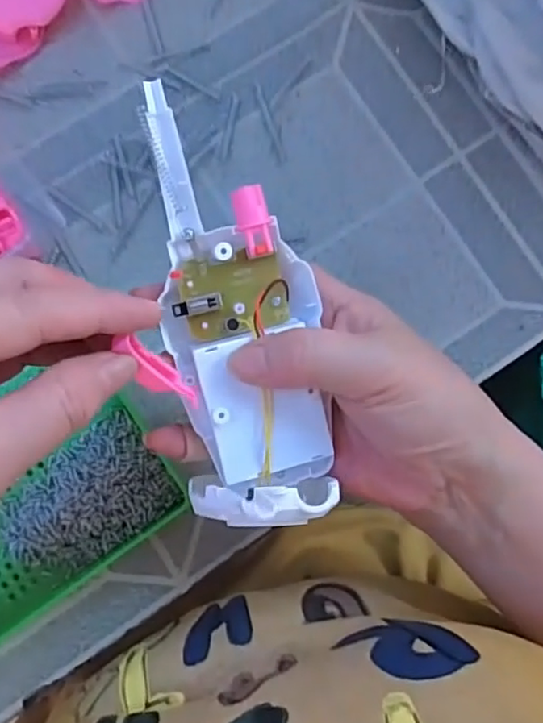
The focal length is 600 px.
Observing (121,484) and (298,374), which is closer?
(298,374)

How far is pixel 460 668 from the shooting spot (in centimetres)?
22.3

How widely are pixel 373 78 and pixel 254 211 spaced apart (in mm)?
194

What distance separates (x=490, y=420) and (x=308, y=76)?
0.243 metres

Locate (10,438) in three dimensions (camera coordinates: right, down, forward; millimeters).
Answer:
(-78, 23, 181)

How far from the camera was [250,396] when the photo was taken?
0.789ft

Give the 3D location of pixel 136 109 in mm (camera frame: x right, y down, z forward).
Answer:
(-82, -153, 359)

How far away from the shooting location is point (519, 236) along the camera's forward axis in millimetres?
369

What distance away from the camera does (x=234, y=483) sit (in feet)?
0.805

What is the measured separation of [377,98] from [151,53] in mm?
142

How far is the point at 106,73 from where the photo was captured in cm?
36.2

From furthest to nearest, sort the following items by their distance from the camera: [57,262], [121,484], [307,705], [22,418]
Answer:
[57,262], [121,484], [307,705], [22,418]

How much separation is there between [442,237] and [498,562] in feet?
0.621

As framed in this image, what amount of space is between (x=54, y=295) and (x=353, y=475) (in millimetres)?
143

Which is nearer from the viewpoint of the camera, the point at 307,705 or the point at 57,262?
the point at 307,705

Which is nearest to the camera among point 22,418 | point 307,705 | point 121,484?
point 22,418

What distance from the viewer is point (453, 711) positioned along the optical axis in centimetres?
20.9

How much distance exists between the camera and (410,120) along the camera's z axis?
37.0 centimetres

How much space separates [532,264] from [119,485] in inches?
10.78

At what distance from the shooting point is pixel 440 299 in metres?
0.363

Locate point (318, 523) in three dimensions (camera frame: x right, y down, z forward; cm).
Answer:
(3.0, 10.5, 39.7)

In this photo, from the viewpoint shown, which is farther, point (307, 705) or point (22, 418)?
point (307, 705)

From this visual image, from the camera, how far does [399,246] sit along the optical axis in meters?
0.365
